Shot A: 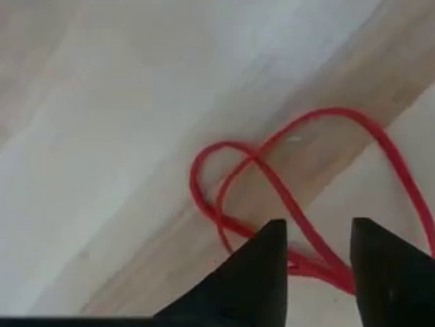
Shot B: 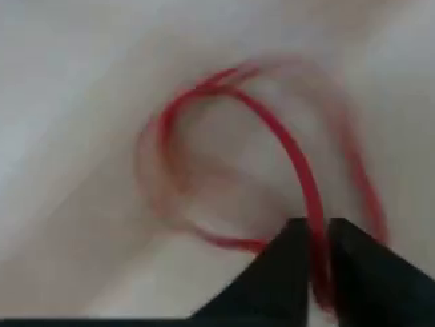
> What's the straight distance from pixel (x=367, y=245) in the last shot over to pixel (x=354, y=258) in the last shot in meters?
0.008 meters
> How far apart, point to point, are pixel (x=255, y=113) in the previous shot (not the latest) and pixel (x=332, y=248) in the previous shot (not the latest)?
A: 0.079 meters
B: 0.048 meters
B: 0.048 meters
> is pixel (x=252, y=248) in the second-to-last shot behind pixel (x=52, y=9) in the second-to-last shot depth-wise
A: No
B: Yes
A: No
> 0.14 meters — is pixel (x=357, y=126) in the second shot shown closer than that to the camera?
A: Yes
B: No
A: Yes
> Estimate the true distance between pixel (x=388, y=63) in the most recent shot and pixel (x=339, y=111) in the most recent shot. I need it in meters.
0.016 meters
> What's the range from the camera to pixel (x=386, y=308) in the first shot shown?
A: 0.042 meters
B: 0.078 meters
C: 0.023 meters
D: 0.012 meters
B: 0.078 meters
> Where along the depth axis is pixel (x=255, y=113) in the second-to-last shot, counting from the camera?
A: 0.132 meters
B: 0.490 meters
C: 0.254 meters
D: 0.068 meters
A: 0.132 meters
